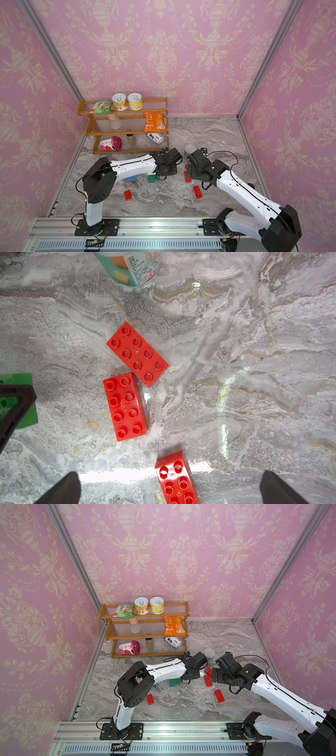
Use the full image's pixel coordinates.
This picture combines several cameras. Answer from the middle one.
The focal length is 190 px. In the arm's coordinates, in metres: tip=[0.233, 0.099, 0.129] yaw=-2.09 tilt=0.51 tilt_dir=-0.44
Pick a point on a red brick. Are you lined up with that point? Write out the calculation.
Red brick: pixel (138, 354)
Going straight down, the gripper lands at: (174, 428)
Gap right in the image: about -0.038 m
Gap up in the image: about 0.077 m
Image right, in the arm's axes = (cos(yaw), sin(yaw)) = (cos(-2.09), sin(-2.09)) = (-0.496, -0.868)
Image up, in the arm's axes = (-sin(yaw), cos(yaw)) = (0.868, -0.496)
Move = gap right * image right + gap up * image up = -0.038 * (-0.496, -0.868) + 0.077 * (0.868, -0.496) = (0.086, -0.005) m
Goal = tip + move = (0.233, 0.099) + (0.086, -0.005) = (0.319, 0.094) m
Length of the move = sqrt(0.086^2 + (-0.005)^2) = 0.086 m
Lined up (within 0.02 m)? 0.086 >= 0.02, so no
